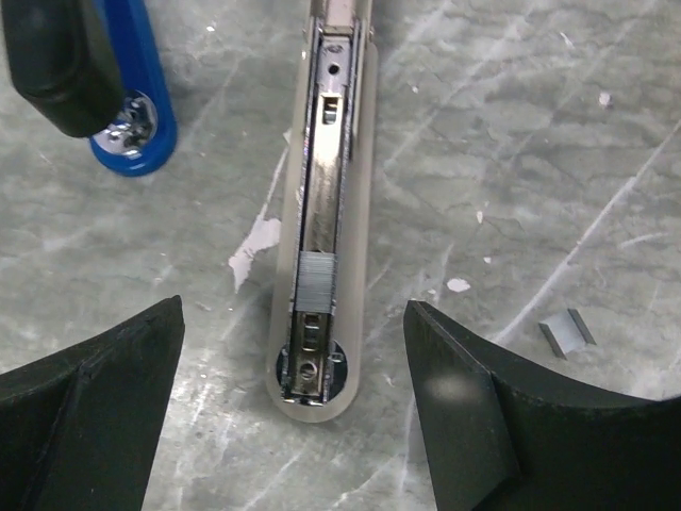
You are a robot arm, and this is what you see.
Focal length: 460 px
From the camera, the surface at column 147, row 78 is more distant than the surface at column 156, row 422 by 2.6 inches.
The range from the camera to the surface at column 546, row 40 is 7.6 inches.
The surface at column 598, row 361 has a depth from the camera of 7.2 inches.
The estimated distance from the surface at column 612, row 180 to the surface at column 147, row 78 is 7.6 inches.
